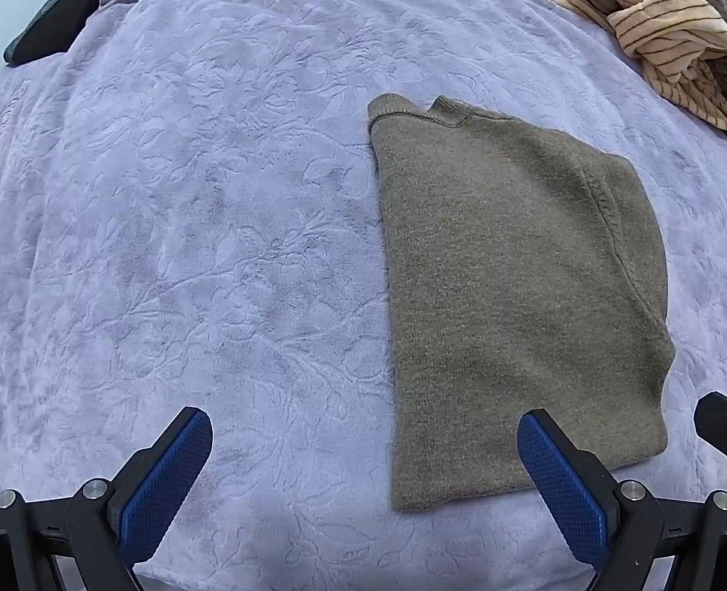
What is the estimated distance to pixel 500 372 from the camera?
0.644 feet

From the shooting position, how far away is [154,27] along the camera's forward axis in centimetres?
32.6

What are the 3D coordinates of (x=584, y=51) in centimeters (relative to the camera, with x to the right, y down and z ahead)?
(27.5, -30.6, 32.4)

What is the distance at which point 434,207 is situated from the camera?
21.8cm

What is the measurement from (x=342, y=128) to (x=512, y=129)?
14.1cm

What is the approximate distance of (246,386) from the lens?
23.7 centimetres

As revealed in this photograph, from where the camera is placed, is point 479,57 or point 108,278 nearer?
point 108,278

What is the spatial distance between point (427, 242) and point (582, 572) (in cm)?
29.0

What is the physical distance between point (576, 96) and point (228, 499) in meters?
0.492

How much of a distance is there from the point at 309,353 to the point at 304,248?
0.077 metres

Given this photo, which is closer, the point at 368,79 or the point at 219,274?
the point at 219,274

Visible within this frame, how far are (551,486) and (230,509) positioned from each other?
212mm

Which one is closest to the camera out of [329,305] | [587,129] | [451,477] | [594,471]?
[594,471]

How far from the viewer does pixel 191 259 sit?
0.860 feet

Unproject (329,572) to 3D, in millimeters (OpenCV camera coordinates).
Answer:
(-22, 183, 193)

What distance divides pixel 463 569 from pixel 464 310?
173 millimetres

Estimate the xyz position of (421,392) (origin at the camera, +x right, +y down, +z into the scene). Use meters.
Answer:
(0.031, 0.052, 0.192)

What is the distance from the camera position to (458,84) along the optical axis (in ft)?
0.996

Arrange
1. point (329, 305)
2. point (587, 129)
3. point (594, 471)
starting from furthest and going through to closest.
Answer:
1. point (587, 129)
2. point (329, 305)
3. point (594, 471)

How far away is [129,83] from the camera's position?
30.5 centimetres

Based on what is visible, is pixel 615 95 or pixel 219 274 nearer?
pixel 219 274

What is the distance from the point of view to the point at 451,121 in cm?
27.4

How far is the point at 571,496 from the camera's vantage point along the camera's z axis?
0.064m
